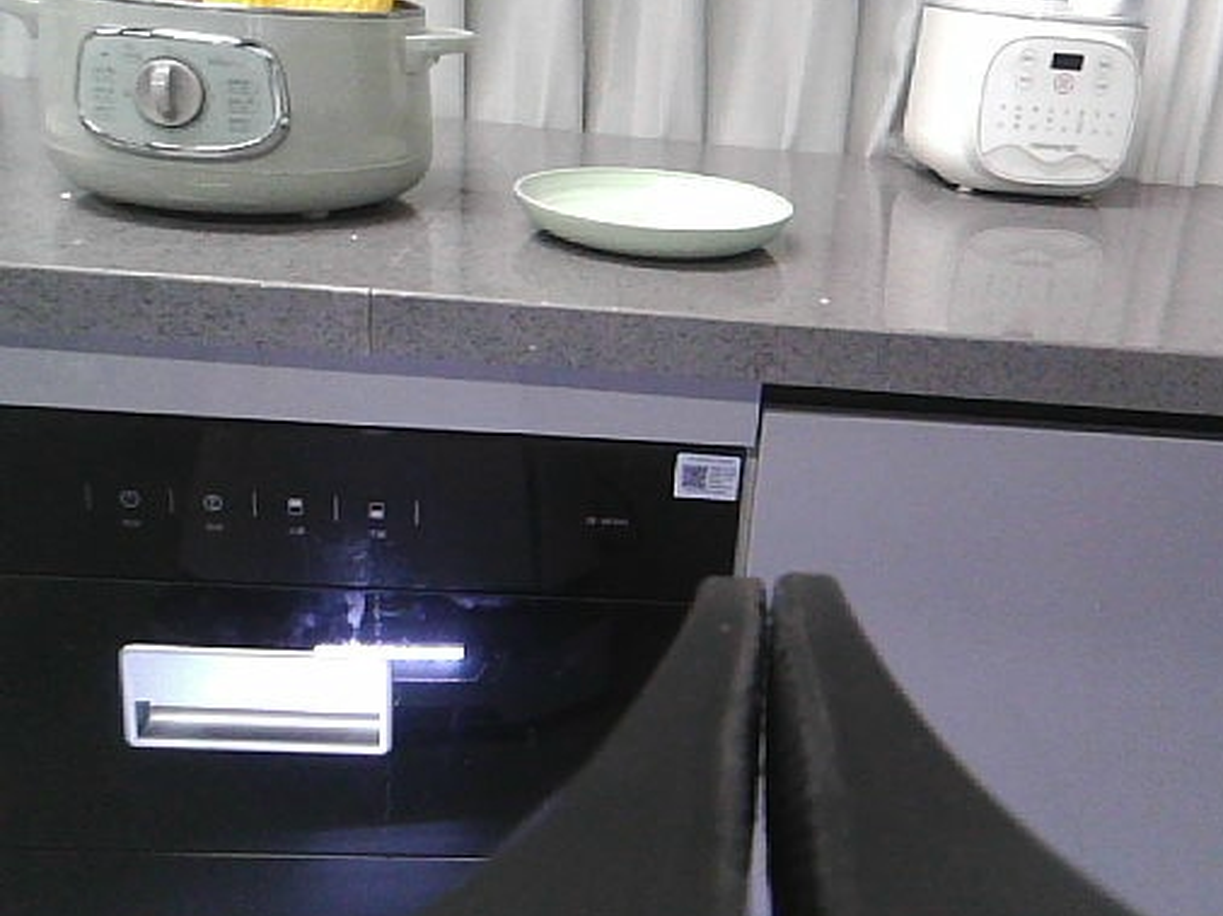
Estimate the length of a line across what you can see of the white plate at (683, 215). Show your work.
Physical size: about 18.3 cm
Opposite edges: (521, 202), (784, 224)
Apparent size = sqrt((784 - 521)^2 + (224 - 202)^2) = 264 px
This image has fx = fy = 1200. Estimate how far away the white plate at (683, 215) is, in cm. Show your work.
Depth = focal length * physical size / apparent size = 1200 * 18.3 / 264 = 83.2 cm
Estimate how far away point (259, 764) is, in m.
0.790
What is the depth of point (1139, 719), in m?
0.854
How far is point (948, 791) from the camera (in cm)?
8.1
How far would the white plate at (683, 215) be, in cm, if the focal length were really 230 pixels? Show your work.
Depth = focal length * physical size / apparent size = 230 * 18.3 / 264 = 15.9 cm
